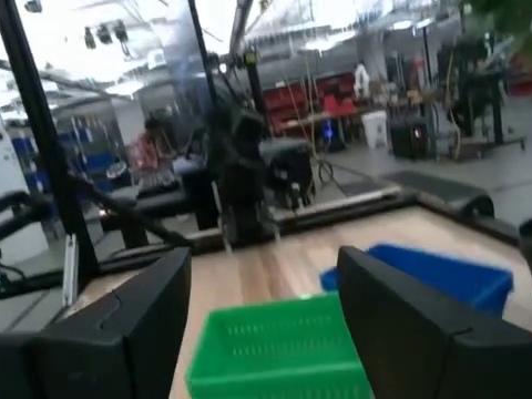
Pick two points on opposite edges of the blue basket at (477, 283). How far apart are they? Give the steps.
Physical span: about 14.8 cm
Opposite edges: (373, 247), (507, 295)
Apparent span = sqrt((507 - 373)^2 + (295 - 247)^2) = 142 px
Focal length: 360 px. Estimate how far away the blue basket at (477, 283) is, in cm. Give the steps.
Distance = focal length * physical span / apparent span = 360 * 14.8 / 142 = 37.5 cm
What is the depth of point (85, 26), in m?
3.32
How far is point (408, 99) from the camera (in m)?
3.71
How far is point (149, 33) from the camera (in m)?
3.37
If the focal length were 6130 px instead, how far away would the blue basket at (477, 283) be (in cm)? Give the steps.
Distance = focal length * physical span / apparent span = 6130 * 14.8 / 142 = 638.9 cm
